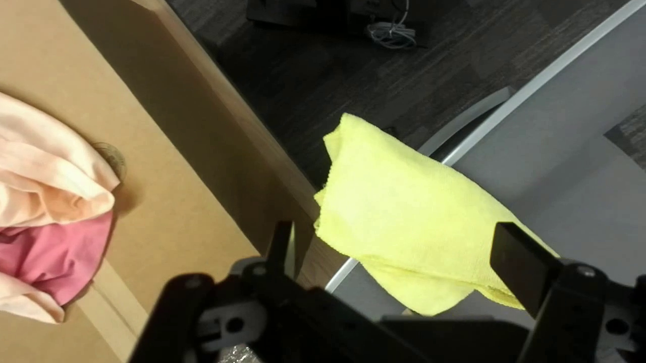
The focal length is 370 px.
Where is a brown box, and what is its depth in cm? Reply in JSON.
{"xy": [162, 176], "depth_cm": 39.2}
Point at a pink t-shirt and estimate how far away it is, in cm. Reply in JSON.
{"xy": [60, 252], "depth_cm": 39.6}
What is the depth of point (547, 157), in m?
0.286
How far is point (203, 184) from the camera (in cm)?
38.9
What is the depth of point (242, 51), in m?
1.357
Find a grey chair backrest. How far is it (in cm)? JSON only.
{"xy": [565, 141], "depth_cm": 28.0}
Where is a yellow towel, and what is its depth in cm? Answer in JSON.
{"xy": [414, 217], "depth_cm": 26.4}
